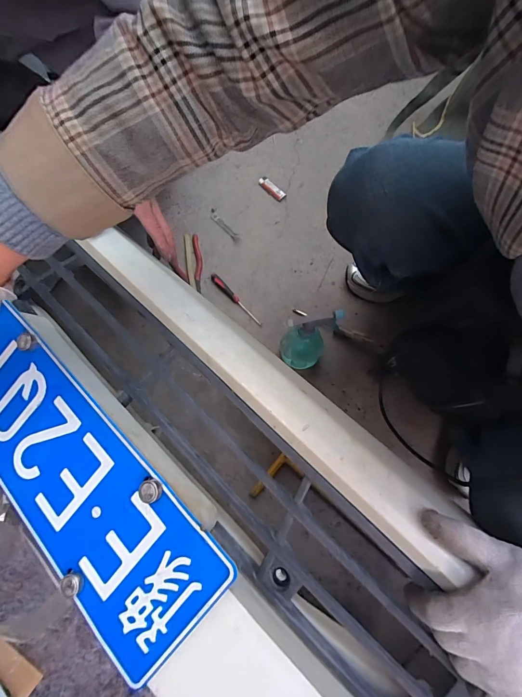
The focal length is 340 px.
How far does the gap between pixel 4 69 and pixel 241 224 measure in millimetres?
524

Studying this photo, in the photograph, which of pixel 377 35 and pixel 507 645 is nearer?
pixel 377 35

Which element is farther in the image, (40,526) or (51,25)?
(51,25)

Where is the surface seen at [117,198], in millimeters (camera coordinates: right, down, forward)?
(-105, -109, 249)

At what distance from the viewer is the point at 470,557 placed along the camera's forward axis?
0.274 m

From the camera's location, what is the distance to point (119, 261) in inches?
16.81

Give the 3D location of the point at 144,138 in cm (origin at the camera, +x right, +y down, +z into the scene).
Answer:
(-7.6, -13.7, 22.3)

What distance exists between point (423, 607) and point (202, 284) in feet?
2.206

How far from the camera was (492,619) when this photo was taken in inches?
9.84

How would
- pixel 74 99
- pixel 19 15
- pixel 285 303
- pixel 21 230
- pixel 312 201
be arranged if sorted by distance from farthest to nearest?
pixel 312 201 → pixel 285 303 → pixel 19 15 → pixel 21 230 → pixel 74 99

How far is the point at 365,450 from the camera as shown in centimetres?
33.3

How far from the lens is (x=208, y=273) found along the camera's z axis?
0.803 m

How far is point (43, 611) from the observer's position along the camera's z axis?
0.587 m

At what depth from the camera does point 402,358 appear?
44.7cm

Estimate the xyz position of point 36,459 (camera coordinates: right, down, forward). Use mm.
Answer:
(-235, 116, 357)

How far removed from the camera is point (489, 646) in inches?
9.80

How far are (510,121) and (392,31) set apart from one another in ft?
0.236

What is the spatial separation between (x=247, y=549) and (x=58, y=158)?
0.363 m

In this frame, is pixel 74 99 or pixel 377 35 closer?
pixel 377 35

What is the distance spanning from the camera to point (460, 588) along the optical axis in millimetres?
274

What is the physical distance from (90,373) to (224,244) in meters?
0.524

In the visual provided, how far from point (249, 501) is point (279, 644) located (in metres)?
0.350

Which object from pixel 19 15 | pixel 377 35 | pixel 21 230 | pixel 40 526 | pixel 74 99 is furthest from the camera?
pixel 19 15
